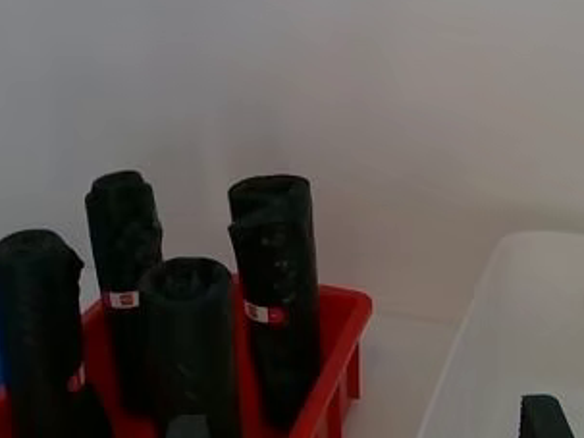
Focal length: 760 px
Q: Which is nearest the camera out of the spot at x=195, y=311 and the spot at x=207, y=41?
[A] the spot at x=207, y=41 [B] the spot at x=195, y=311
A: B
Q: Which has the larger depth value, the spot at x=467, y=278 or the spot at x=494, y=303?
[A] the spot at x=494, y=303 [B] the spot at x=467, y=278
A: B
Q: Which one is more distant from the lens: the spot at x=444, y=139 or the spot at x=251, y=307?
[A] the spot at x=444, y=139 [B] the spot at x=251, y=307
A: A
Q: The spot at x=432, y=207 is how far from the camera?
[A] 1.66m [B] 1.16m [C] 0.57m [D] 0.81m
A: C
